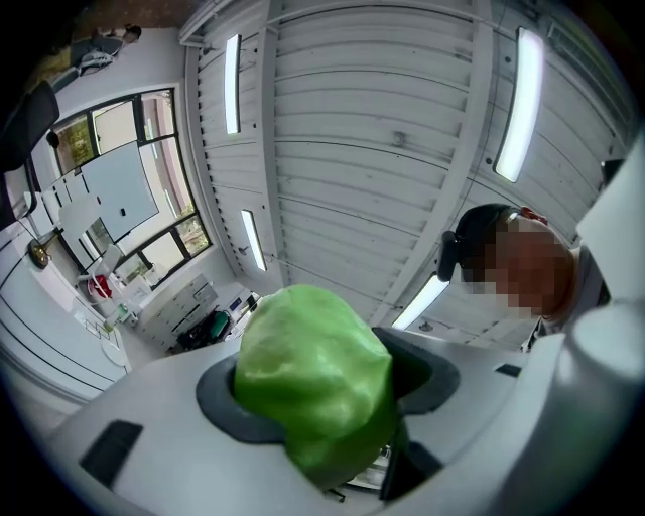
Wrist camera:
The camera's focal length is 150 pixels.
How far does the camera sit from point [418, 169]? Answer in meters.
=> Roughly 1.12 meters.
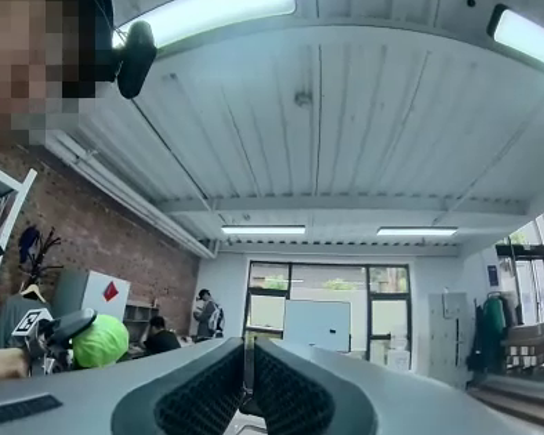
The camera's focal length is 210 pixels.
How far does the camera sit from point [283, 62]? Answer in meters.
=> Roughly 1.27 meters.
